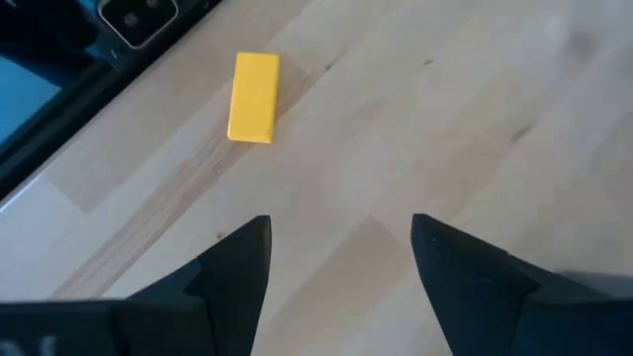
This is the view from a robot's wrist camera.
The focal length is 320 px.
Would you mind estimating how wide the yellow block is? 3.0 centimeters
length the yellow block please 6.4 centimeters
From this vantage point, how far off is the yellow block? 22.6 centimeters
